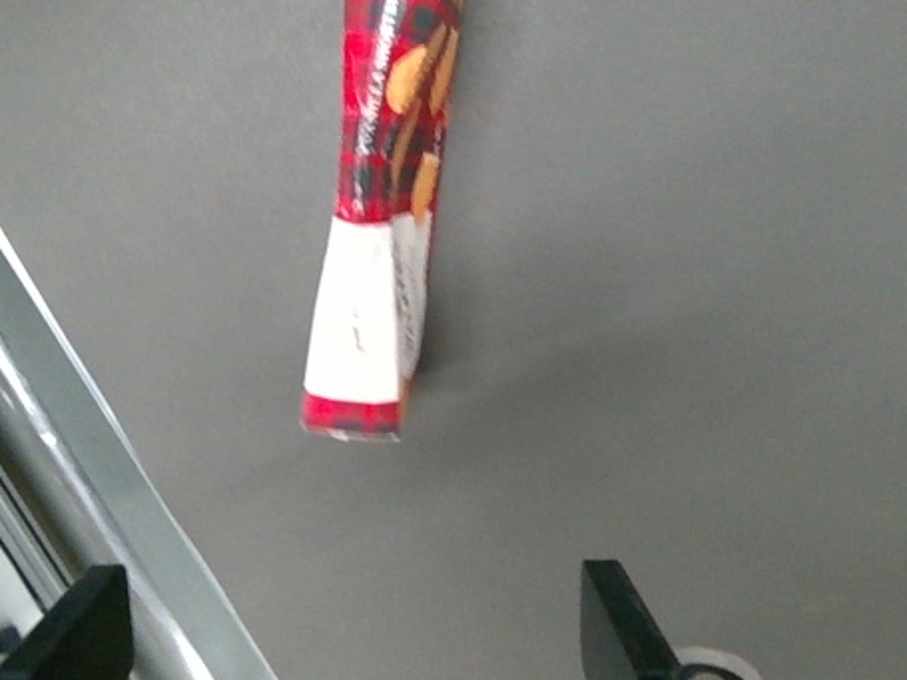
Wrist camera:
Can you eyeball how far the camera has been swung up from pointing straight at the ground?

15 degrees.

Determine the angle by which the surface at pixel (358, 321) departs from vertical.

83 degrees.

